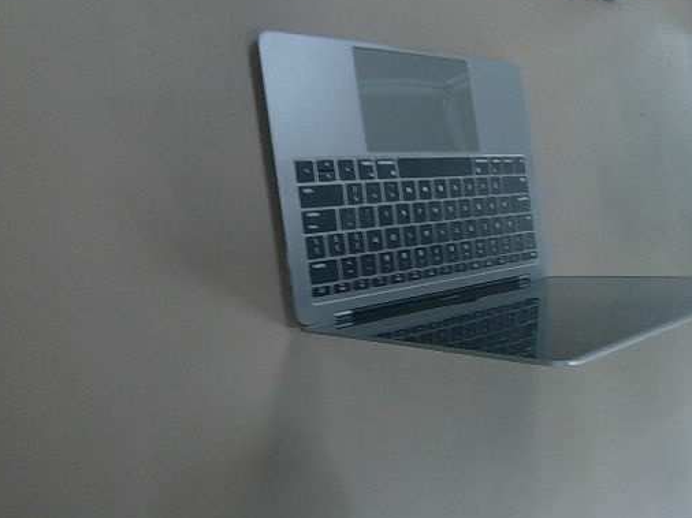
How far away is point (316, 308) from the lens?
45.4 cm

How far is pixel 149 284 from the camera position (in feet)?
1.273

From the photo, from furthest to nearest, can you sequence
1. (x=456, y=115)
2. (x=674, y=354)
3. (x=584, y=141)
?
1. (x=674, y=354)
2. (x=584, y=141)
3. (x=456, y=115)

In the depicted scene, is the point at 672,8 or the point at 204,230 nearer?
the point at 204,230

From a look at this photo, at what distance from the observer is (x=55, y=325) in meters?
0.351

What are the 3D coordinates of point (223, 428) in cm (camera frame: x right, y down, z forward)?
(-7.9, 11.0, 40.7)

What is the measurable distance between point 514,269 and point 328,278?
219mm

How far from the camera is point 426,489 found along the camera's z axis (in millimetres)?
512

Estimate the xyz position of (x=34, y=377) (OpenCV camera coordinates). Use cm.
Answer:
(-17.0, 6.5, 34.2)

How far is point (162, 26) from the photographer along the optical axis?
0.414 m

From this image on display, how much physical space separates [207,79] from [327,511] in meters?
0.313

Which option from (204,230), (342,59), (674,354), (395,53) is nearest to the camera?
(204,230)

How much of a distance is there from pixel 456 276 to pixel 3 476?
1.205ft

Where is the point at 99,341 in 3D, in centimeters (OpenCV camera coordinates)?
(-14.3, 4.8, 36.5)

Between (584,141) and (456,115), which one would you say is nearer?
(456,115)

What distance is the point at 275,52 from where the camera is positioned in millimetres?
457

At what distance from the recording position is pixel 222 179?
428 millimetres

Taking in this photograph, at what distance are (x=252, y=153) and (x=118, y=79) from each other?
9.8 cm

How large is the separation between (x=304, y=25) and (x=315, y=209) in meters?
0.143

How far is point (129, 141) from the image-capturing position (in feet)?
1.283

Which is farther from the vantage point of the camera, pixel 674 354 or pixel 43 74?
pixel 674 354

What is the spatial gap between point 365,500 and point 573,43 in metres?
0.548

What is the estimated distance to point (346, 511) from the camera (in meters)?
0.460
